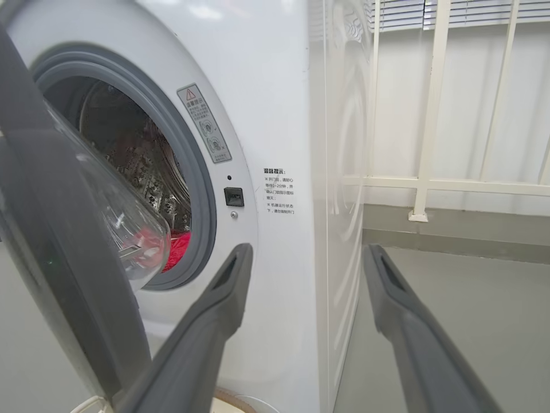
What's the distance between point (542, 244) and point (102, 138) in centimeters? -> ~136.6 cm
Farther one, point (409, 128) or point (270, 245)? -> Point (409, 128)
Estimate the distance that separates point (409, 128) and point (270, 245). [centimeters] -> ~107.8 cm
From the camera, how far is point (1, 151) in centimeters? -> ~14.2 cm
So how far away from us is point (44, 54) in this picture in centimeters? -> ~36.7 cm
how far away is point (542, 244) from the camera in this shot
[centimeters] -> ~88.8 cm
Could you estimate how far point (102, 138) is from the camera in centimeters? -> ~63.6 cm
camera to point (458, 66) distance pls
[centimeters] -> ~105.2 cm
